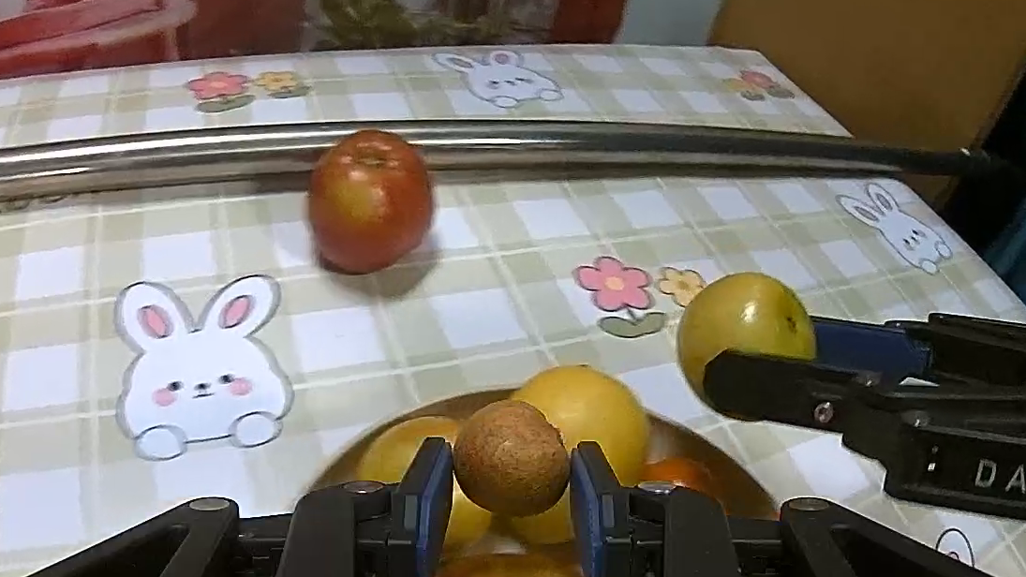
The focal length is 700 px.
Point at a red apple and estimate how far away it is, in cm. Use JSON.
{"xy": [370, 199], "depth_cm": 29.2}
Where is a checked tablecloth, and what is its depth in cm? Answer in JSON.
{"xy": [5, 265], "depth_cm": 27.1}
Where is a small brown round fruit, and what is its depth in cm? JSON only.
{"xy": [509, 456], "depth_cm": 13.5}
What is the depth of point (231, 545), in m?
0.09
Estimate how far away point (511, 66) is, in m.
0.51
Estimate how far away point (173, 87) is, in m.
0.41
